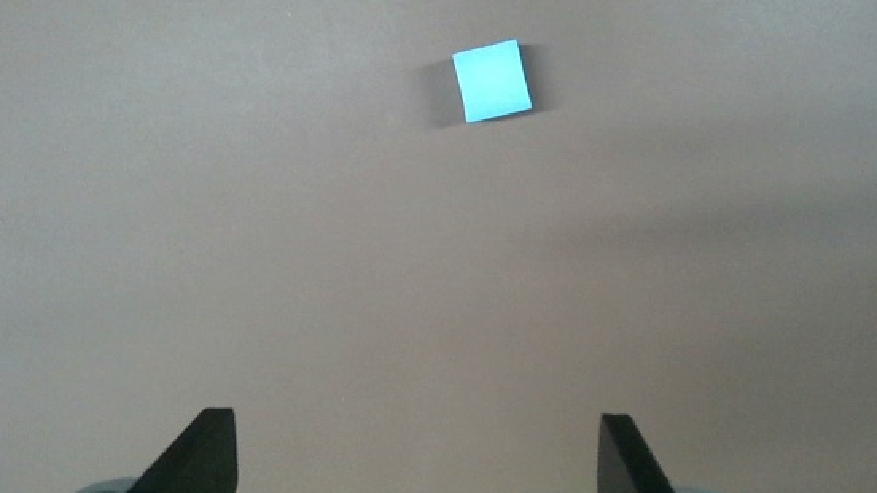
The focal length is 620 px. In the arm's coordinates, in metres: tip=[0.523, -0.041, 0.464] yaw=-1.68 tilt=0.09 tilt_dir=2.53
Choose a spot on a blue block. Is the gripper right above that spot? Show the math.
Blue block: pixel (492, 81)
Going straight down, the gripper lands at: (467, 201)
Error right in the image ~ 0.025 m
Error up in the image ~ 0.113 m
Image right, in the arm's axes = (cos(yaw), sin(yaw)) = (cos(-1.68), sin(-1.68)) = (-0.109, -0.994)
Image up, in the arm's axes = (-sin(yaw), cos(yaw)) = (0.994, -0.109)
Move = error right * image right + error up * image up = 0.025 * (-0.109, -0.994) + 0.113 * (0.994, -0.109) = (0.110, -0.037) m
Goal = tip + move = (0.523, -0.041) + (0.110, -0.037) = (0.633, -0.078) m
Length of the move = sqrt(0.110**2 + (-0.037)**2) = 0.116 m
Lined up (within 0.02 m)? 0.116 >= 0.02, so no
